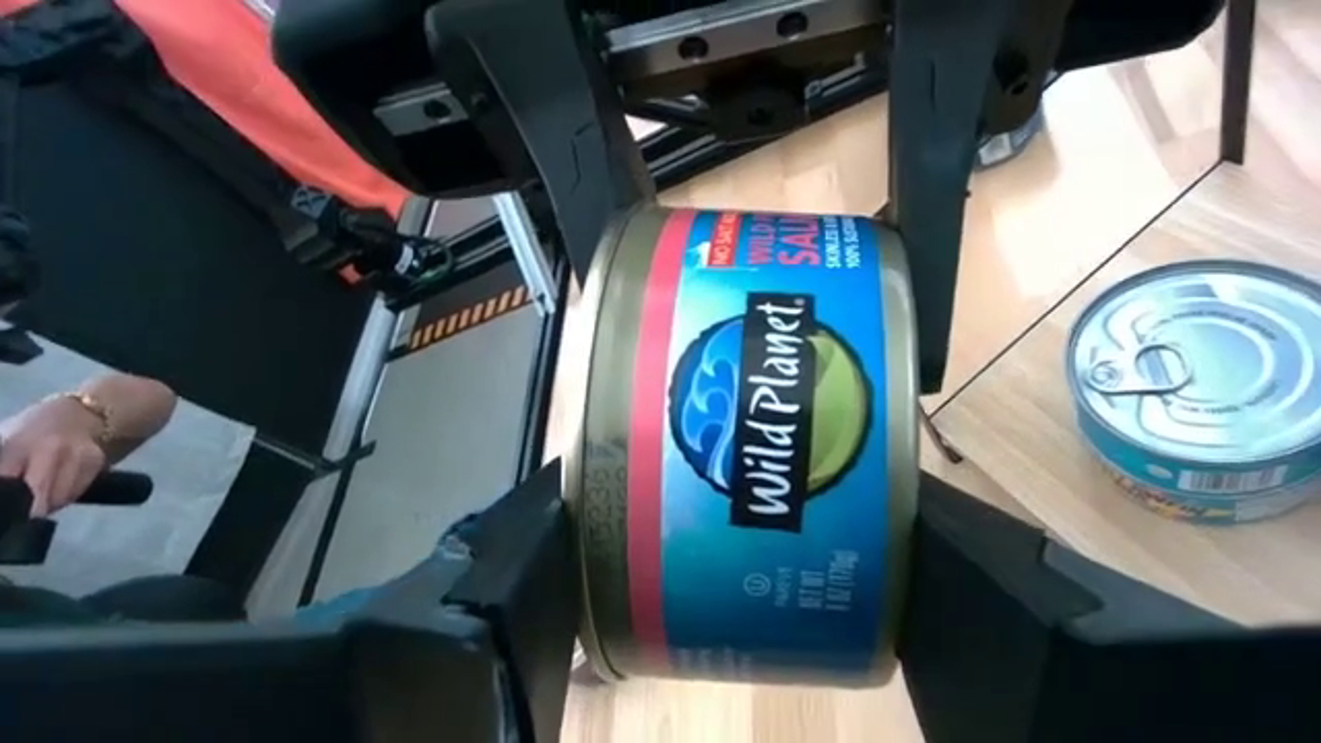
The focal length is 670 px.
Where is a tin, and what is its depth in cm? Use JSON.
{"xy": [1194, 341], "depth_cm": 24.3}
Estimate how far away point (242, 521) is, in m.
2.023
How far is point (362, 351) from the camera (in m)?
2.435
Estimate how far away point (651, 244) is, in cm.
10.0
